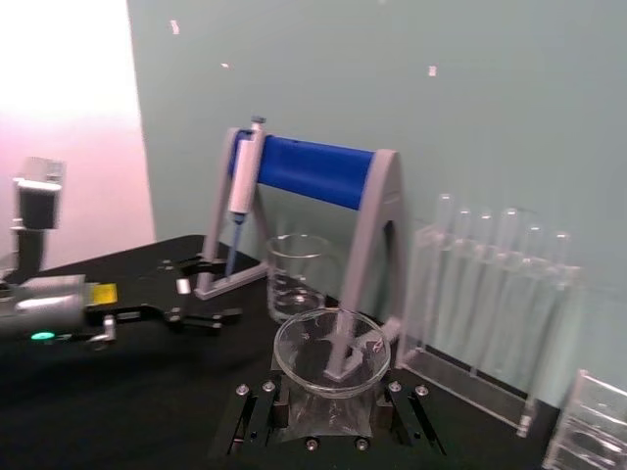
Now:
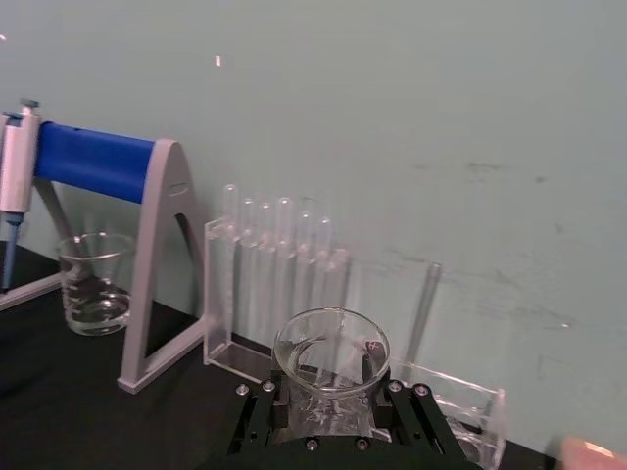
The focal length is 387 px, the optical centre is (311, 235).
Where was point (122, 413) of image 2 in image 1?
hidden
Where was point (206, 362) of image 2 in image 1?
[398, 366]
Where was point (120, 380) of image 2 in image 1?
[326, 371]
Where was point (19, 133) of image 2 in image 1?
[250, 146]
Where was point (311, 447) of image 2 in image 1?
on the gripper
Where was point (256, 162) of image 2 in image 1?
[466, 170]
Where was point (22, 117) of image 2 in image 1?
[252, 132]
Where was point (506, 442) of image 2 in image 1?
out of view
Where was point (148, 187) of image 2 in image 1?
[367, 194]
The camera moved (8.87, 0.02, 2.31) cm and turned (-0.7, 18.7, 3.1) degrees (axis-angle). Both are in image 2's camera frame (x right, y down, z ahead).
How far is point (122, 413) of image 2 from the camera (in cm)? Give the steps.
Match in image 1: hidden, so can't triangulate
Depth ≈ 40.0 cm
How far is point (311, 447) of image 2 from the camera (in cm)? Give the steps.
Match in image 1: it moves with the camera, so can't triangulate
Depth ≈ 10.4 cm
